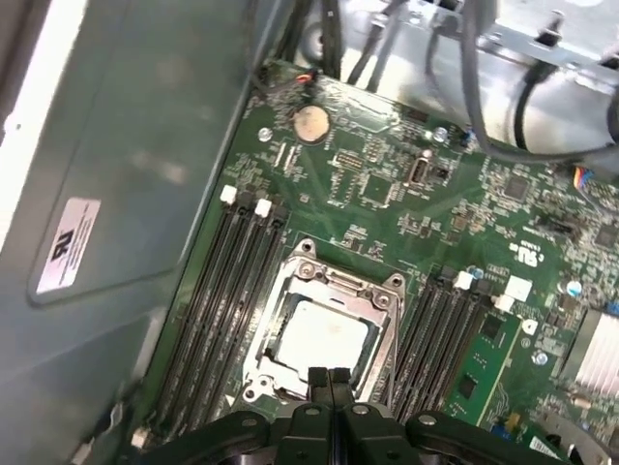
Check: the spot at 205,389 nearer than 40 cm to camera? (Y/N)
Y
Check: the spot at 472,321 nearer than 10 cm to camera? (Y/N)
N
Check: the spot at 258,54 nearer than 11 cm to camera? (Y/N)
N
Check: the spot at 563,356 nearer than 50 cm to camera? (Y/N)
Y
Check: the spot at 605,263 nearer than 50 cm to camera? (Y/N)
Y
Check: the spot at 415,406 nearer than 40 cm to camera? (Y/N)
Y
